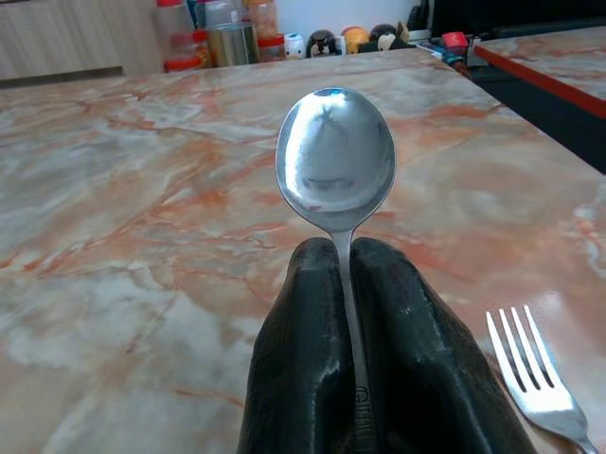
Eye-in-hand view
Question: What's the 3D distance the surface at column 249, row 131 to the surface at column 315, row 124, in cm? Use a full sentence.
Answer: A straight line from the surface at column 249, row 131 to the surface at column 315, row 124 would be 34 cm long.

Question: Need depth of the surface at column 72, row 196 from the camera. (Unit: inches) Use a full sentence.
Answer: In camera coordinates, the surface at column 72, row 196 has a depth of 14 in.

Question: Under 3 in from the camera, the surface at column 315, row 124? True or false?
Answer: false

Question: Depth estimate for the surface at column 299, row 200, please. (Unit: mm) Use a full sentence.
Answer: The surface at column 299, row 200 lies at roughly 121 mm from the camera.

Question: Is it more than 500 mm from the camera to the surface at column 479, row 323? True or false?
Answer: false

